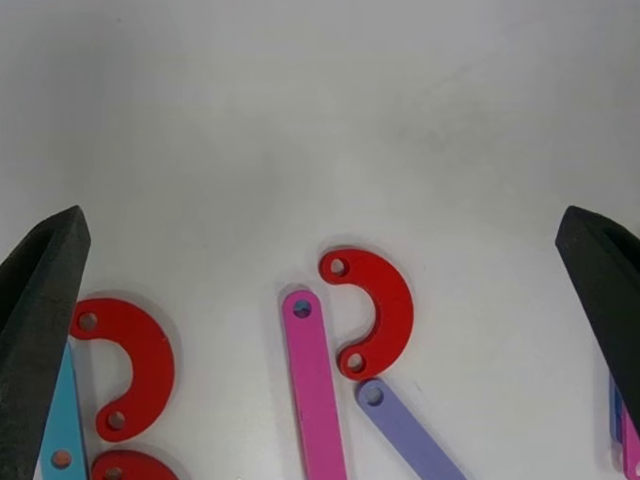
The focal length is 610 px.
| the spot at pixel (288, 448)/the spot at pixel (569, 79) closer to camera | spot at pixel (288, 448) |
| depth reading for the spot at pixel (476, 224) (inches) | 13 |
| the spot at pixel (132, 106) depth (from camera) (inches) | 12 |
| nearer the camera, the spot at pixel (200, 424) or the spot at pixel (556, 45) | spot at pixel (200, 424) |
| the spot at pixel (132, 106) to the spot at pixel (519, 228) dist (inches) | 9 |
